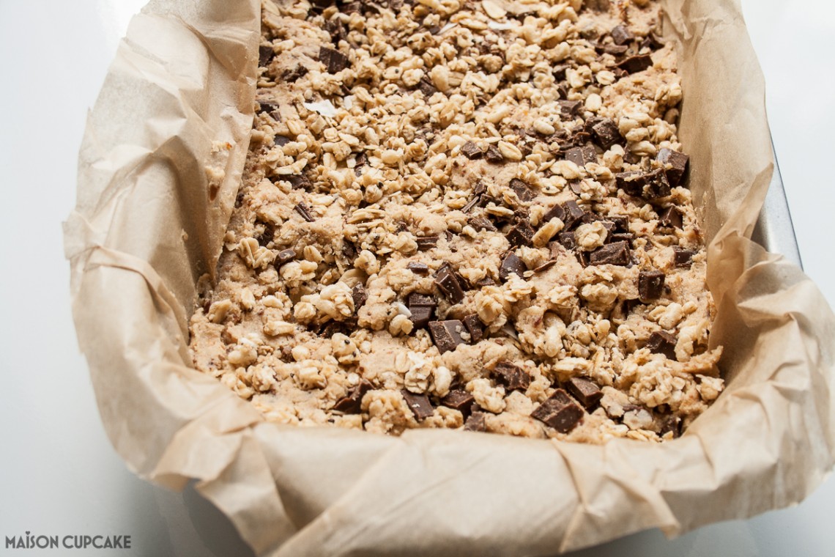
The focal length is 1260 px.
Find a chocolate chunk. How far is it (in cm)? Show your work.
Pixel: (559, 412)
Edges: (536, 408), (582, 416)
Span in the image = √((582 - 536)² + (416 - 408)²) = 47 px
Real span ≈ 1.4 cm
Depth = focal length × real span / span in the image = 1260 × 1.4 / 47 = 37.5 cm
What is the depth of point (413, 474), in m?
0.332
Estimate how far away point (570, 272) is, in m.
0.419
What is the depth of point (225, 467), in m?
0.329
